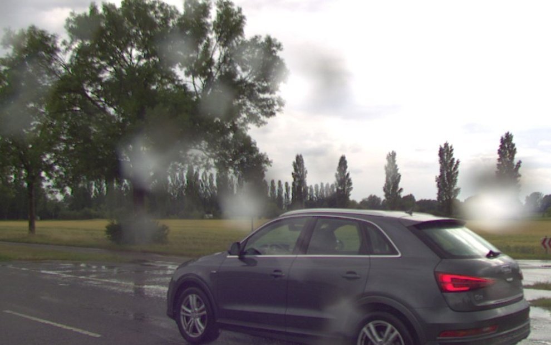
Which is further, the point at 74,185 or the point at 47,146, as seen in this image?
the point at 74,185

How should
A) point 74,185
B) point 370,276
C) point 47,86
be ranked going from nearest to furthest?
1. point 370,276
2. point 47,86
3. point 74,185

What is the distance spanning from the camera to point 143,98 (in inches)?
1016

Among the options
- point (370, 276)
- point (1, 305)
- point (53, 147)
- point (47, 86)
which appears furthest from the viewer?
point (53, 147)

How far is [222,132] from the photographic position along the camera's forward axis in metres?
27.9

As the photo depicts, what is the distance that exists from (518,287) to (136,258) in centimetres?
2055

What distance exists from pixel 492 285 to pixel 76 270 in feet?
51.0

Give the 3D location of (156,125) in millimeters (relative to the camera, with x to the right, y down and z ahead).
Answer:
(-5593, -2117, 26507)

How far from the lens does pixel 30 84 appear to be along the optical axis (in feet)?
84.9

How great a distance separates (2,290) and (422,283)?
10104 mm

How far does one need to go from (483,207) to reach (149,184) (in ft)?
86.2

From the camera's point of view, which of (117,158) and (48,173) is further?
(48,173)

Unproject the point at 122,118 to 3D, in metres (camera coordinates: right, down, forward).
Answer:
(-6.78, -2.28, 25.09)

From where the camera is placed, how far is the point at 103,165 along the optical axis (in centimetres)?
2876

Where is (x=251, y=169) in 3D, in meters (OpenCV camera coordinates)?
(-1.11, -0.10, 25.96)

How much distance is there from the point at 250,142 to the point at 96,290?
578 inches

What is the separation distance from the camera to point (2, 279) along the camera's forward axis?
46.4ft

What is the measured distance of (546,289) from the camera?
3815 millimetres

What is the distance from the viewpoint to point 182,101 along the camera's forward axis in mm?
24513

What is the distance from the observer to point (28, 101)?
2500cm

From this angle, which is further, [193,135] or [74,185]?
[74,185]

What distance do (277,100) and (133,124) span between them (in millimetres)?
9375

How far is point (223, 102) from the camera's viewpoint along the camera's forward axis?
24.8 meters
